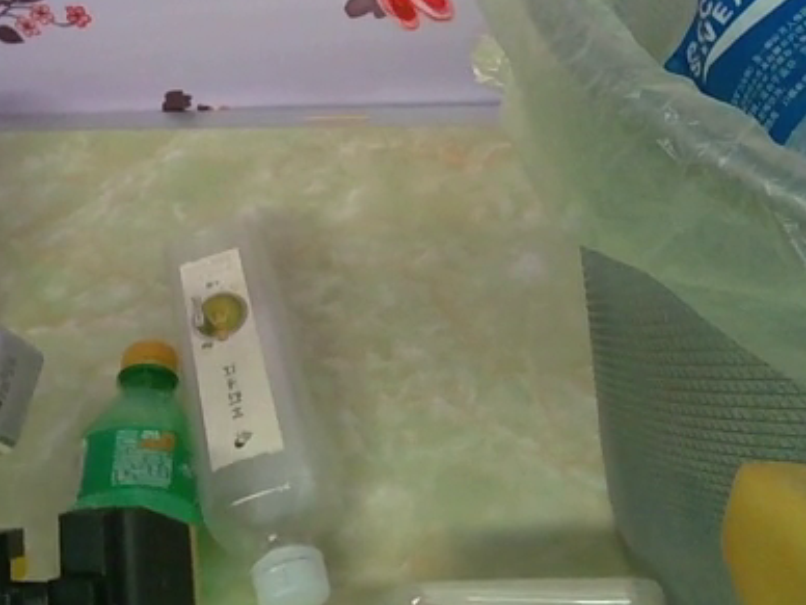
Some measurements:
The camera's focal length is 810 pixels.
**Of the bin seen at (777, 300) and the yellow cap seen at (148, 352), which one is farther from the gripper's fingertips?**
the yellow cap

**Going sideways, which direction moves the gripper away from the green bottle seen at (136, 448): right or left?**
right

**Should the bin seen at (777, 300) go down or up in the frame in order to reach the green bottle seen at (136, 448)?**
down

